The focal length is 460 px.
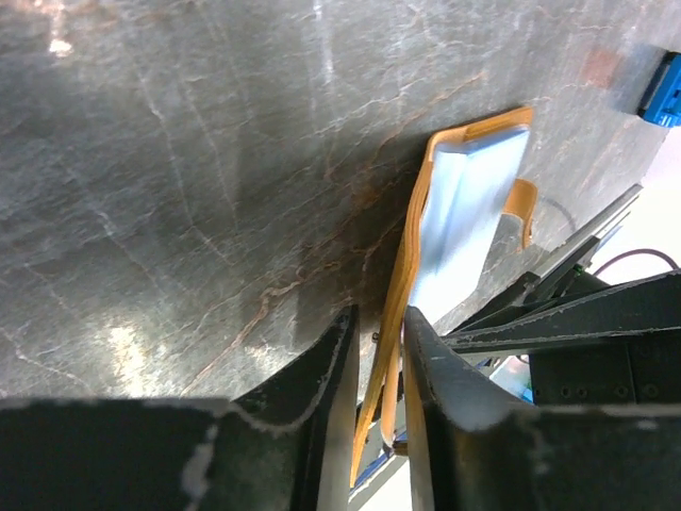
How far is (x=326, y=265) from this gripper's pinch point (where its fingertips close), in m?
0.03

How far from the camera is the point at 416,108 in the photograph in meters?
0.15

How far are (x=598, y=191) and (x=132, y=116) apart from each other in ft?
1.48

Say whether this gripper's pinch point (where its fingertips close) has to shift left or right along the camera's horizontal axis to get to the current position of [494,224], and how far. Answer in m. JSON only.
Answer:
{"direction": "right", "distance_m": 0.062}

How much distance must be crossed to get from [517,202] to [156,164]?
182 mm

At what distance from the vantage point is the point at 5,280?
0.296 feet

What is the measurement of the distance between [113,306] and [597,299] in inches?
5.90

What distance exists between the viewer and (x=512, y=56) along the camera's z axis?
0.589ft

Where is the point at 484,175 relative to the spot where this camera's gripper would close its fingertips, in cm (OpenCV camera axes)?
(4.5, -5.2, 3.3)

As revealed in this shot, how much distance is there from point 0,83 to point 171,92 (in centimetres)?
2.7

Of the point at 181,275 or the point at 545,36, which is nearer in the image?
the point at 181,275

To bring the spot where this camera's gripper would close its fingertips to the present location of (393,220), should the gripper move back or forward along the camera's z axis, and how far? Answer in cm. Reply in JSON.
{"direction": "forward", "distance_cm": 2.9}

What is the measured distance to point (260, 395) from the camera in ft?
0.26

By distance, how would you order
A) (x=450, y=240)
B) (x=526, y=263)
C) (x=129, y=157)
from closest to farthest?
(x=129, y=157) < (x=450, y=240) < (x=526, y=263)

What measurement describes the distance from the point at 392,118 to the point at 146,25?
0.08 meters

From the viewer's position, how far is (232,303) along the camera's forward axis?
0.450ft

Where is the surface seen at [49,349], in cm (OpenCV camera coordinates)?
(-6.1, 2.0, 10.4)

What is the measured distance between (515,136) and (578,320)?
81mm

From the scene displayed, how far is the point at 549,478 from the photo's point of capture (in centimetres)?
2.9

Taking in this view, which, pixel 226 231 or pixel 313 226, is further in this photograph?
pixel 313 226

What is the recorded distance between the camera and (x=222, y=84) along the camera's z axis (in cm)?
10.0

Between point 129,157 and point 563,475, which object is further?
point 129,157

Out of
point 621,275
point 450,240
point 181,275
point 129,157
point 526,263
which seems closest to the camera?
point 129,157

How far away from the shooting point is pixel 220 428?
0.03 m

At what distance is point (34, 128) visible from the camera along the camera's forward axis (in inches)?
3.19

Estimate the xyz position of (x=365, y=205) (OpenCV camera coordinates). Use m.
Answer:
(0.009, -0.017, 0.160)

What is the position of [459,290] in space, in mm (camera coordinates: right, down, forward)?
(59, 17, 222)
